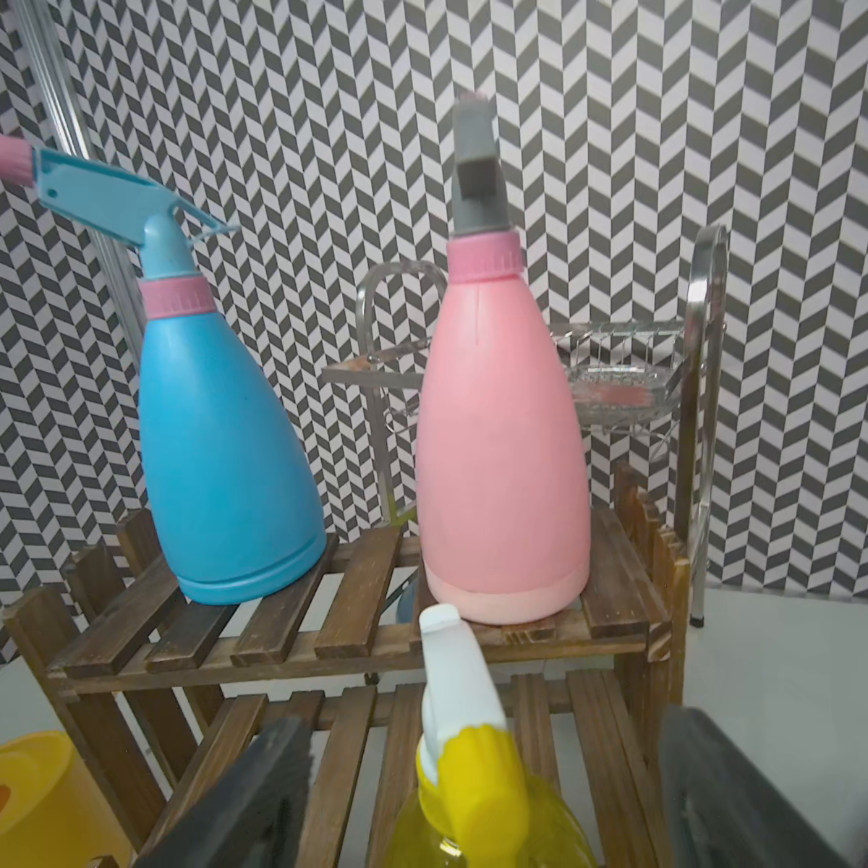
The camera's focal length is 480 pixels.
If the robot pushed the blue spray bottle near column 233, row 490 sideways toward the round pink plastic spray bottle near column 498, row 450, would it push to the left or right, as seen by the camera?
right

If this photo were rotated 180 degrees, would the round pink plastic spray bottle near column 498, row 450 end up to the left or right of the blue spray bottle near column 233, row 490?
left

